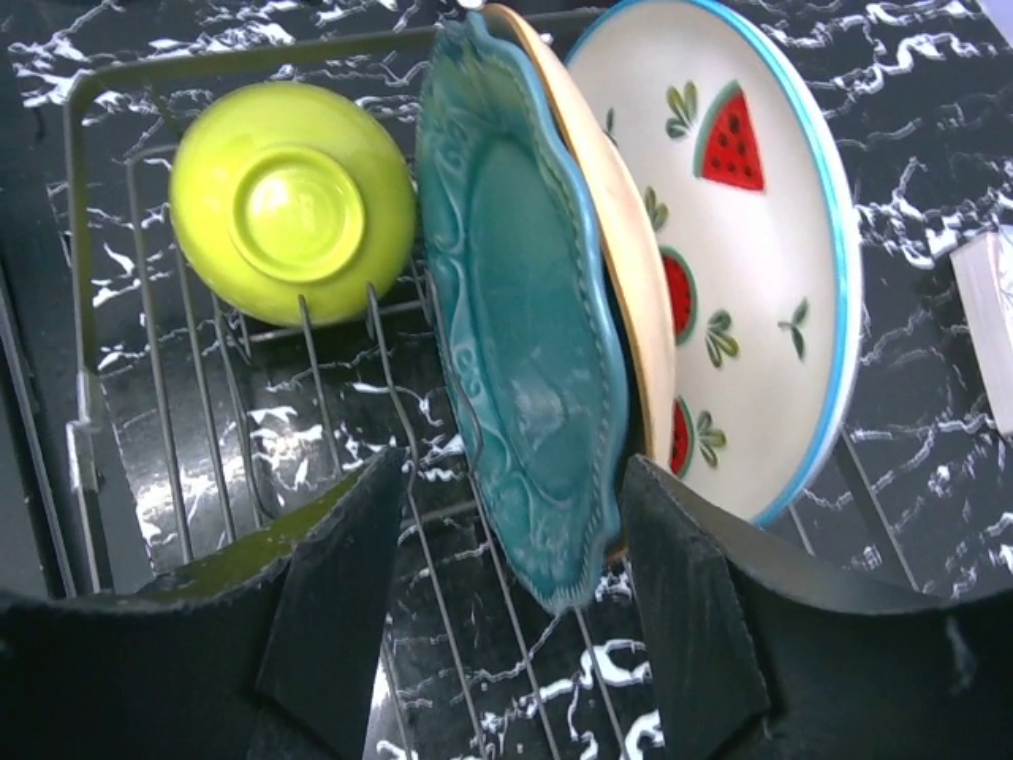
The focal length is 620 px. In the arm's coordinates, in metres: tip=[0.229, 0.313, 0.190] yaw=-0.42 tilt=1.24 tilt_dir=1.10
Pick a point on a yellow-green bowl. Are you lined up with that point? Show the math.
Yellow-green bowl: at (293, 197)
Going straight down, the gripper lands at: (458, 550)
Gap right in the picture ≈ -0.076 m
Gap up in the picture ≈ 0.121 m
Picture right, in the arm's axes = (cos(yaw), sin(yaw)) = (cos(-0.42), sin(-0.42)) = (0.913, -0.408)
Picture up, in the arm's axes = (-sin(yaw), cos(yaw)) = (0.408, 0.913)
Move = gap right · picture right + gap up · picture up = -0.076 · (0.913, -0.408) + 0.121 · (0.408, 0.913) = (-0.020, 0.141) m
New position = tip + move = (0.229, 0.313) + (-0.020, 0.141) = (0.209, 0.454) m
Distance to move = √((-0.020)² + 0.141²) = 0.142 m
Lined up (within 0.02 m)? 0.142 ≥ 0.02, so no
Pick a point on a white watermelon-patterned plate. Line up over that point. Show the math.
White watermelon-patterned plate: at (716, 125)
Going straight down, the gripper lands at: (458, 550)
Gap right in the picture ≈ 0.071 m
Gap up in the picture ≈ 0.118 m
Picture right, in the arm's axes = (cos(yaw), sin(yaw)) = (cos(-0.42), sin(-0.42)) = (0.913, -0.408)
Picture up, in the arm's axes = (-sin(yaw), cos(yaw)) = (0.408, 0.913)
Move = gap right · picture right + gap up · picture up = 0.071 · (0.913, -0.408) + 0.118 · (0.408, 0.913) = (0.113, 0.079) m
New position = tip + move = (0.229, 0.313) + (0.113, 0.079) = (0.342, 0.392) m
Distance to move = √(0.113² + 0.079²) = 0.138 m
Already lined up (within 0.02 m)? 0.138 ≥ 0.02, so no
